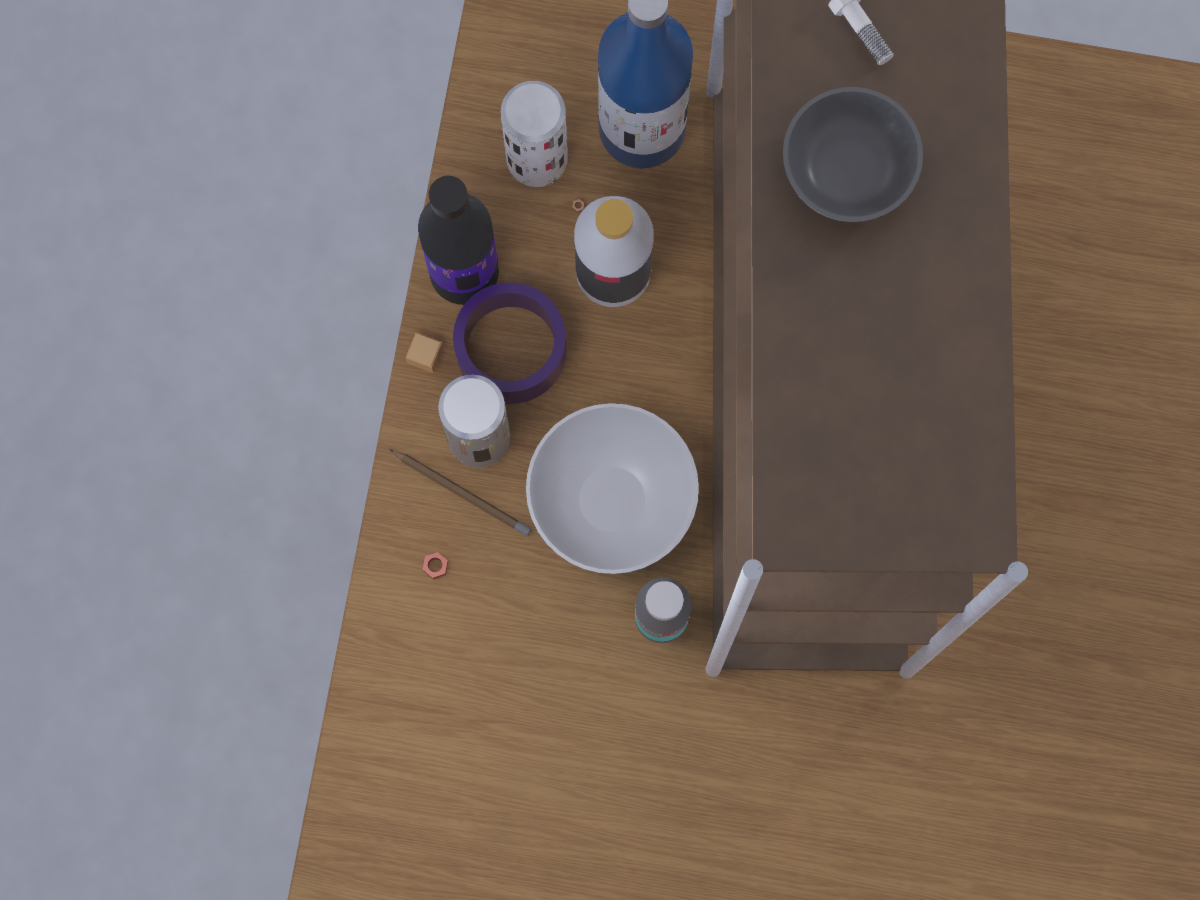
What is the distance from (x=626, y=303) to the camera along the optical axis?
219.9cm

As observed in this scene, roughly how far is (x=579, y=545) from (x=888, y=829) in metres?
0.35

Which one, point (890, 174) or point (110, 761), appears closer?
point (890, 174)

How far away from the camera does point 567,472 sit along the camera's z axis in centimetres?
216.5

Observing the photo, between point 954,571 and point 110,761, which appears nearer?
point 954,571

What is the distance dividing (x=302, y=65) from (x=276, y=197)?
0.573 feet

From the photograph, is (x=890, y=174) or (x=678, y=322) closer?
(x=890, y=174)

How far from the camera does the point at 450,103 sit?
2.24m

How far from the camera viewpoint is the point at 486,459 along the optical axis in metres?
2.14

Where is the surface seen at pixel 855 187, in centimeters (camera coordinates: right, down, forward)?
(16.1, -16.5, 161.1)

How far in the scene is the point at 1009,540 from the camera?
5.159 ft

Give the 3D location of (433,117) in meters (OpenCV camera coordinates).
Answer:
(-0.209, -0.417, 3.212)

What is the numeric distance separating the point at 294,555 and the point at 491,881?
41.74 inches

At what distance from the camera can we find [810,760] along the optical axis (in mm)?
2130

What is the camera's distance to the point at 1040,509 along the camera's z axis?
216.9cm

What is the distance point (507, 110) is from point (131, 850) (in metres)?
1.30

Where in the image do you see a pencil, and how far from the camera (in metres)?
[462,493], 2.165 metres

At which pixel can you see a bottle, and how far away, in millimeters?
[457,241], 2043 millimeters

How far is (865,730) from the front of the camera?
7.002 feet
